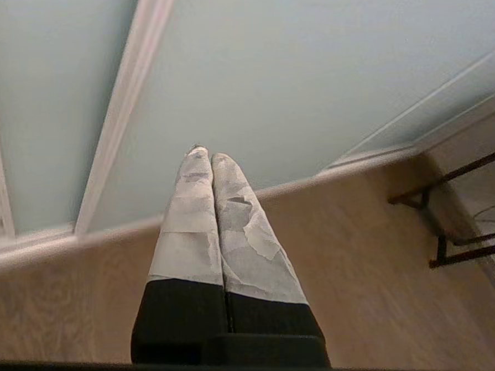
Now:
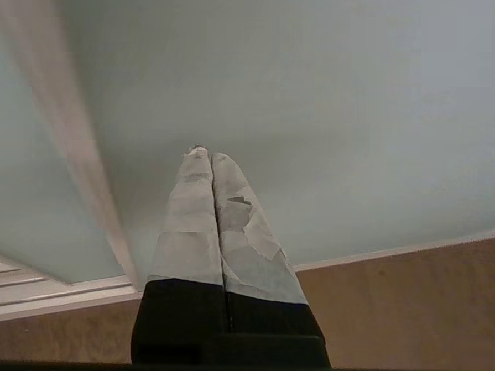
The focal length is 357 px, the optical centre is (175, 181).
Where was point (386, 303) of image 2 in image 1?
[275, 232]
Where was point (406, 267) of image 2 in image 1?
[285, 205]
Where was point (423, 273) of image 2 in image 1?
[297, 208]
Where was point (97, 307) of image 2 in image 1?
[37, 263]
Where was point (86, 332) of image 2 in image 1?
[30, 285]
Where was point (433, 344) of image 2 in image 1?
[310, 257]
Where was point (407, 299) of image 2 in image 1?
[289, 228]
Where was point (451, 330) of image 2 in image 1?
[319, 246]
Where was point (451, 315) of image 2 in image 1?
[318, 236]
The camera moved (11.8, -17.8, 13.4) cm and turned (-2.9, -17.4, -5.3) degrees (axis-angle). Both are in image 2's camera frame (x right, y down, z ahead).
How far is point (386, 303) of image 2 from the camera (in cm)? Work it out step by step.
Match in image 1: (275, 232)
Lens distortion: small
Without the rotation = (275, 232) rotated by (2.9, 17.4, 5.3) degrees = (400, 235)
Disparity in y = 235 - 303 = -68 px
Pixels from centre = 235 - 181 = 54 px
Depth = (focal length * move down - pixels from centre * move ahead) / disparity = (357 * (-17.8) - 54 * 13.4) / (-68) = (-6354.6 - 723.6) / (-68) = -7078.2 / (-68) = 104.1 cm
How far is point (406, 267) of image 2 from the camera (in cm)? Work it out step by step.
Match in image 1: (285, 205)
Lens distortion: small
Without the rotation = (285, 205) rotated by (2.9, 17.4, 5.3) degrees = (417, 206)
Disparity in y = 206 - 267 = -61 px
Pixels from centre = 206 - 181 = 25 px
Depth = (focal length * move down - pixels from centre * move ahead) / disparity = (357 * (-17.8) - 25 * 13.4) / (-61) = (-6354.6 - 335) / (-61) = -6689.6 / (-61) = 109.7 cm
